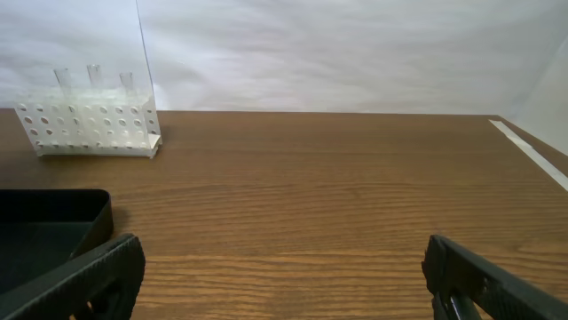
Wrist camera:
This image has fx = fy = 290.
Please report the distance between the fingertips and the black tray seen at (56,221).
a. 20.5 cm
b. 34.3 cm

b. 34.3 cm

